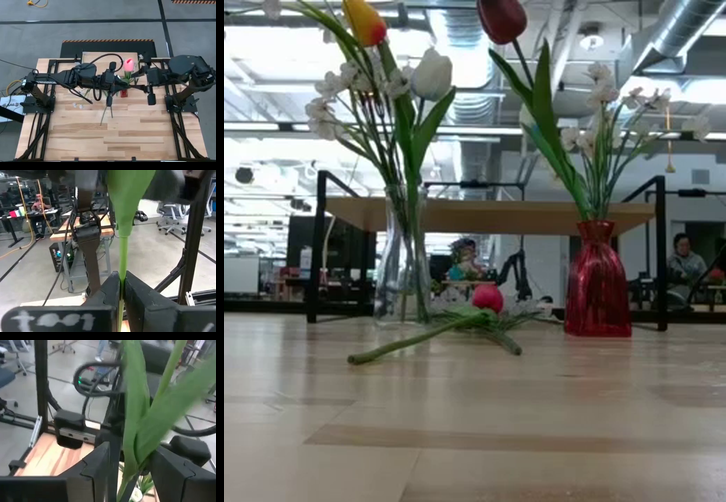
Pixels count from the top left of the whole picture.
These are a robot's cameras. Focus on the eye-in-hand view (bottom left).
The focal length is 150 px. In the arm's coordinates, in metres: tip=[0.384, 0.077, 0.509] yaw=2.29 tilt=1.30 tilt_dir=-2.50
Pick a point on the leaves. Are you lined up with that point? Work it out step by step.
Leaves: at (151, 425)
Spot straight below the gripper: (110, 481)
Gap right in the picture ≈ 0.001 m
Gap up in the picture ≈ -0.011 m (measured in the arm's xy plane; from this camera angle, the point appears above the landing spot)
Picture right, in the arm's axes = (cos(yaw), sin(yaw)) = (cos(2.29), sin(2.29)) = (-0.659, 0.752)
Picture up, in the arm's axes = (-sin(yaw), cos(yaw)) = (-0.752, -0.659)
Move = gap right * picture right + gap up * picture up = 0.001 * (-0.659, 0.752) + (-0.011) * (-0.752, -0.659) = (0.008, 0.008) m
Target = tip + move = (0.384, 0.077) + (0.008, 0.008) = (0.392, 0.085) m
Length of the move = sqrt(0.008^2 + 0.008^2) = 0.011 m
Lined up (within 0.02 m)? 0.011 < 0.02, so yes
